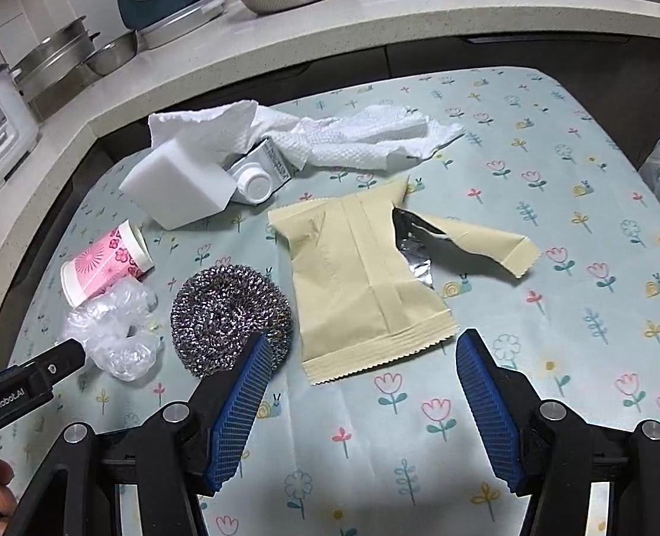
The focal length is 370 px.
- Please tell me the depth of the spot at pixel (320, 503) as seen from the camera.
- About 16.5 cm from the camera.
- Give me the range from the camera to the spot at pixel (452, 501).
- Looks like 14.7 cm.
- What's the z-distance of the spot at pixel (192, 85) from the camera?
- About 46.5 cm.
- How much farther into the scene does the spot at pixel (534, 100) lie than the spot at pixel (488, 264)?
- The spot at pixel (534, 100) is farther by 9.4 cm.
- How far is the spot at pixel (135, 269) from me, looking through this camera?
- Looks like 29.6 cm.
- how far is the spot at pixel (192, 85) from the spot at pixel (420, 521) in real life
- I get 56.0 cm.
